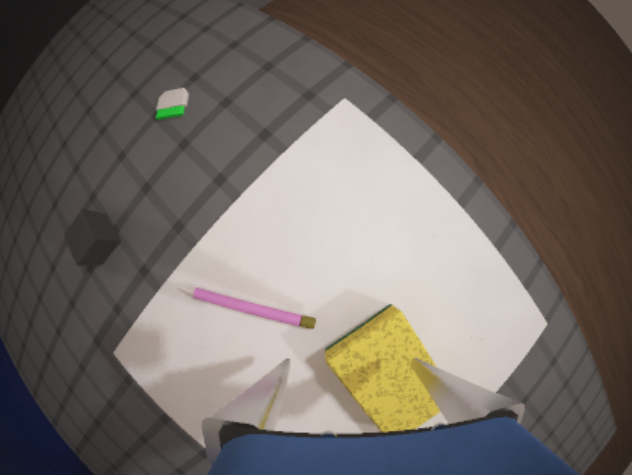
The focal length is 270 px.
(1) delta depth the point at 567,221 vs the plug near 171,103? Use a full sentence.
Solution: The point at 567,221 sits deeper in the scene than the plug near 171,103, by 78.0 centimeters.
(2) The cube near 91,238 or the point at 83,150, which one's closer? Use a full sentence.
Solution: From the camera's viewpoint, the closer of the point at 83,150 and the cube near 91,238 is the cube near 91,238.
(3) I'd like the distance from the camera to the pen near 251,307. Use a full sentence.
Solution: The pen near 251,307 lies at roughly 19.7 centimeters from the camera.
